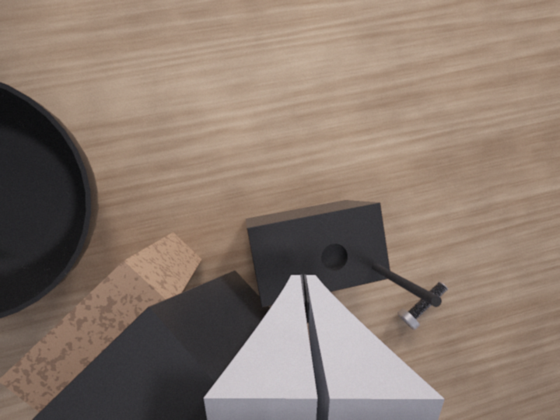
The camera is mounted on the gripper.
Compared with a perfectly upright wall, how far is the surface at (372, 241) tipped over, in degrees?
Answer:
90 deg
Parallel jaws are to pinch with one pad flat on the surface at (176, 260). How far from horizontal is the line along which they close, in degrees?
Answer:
0 deg
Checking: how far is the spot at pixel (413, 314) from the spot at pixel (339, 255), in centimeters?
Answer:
11 centimeters
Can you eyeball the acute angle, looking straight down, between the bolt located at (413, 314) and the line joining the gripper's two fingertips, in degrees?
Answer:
41 deg
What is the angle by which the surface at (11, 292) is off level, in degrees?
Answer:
58 deg
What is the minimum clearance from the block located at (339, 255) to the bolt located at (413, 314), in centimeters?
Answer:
6 centimeters
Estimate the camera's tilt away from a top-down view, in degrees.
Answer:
8 deg
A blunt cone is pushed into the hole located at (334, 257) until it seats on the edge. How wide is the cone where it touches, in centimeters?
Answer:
2 centimeters
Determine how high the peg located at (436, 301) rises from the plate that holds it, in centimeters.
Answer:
6 centimeters
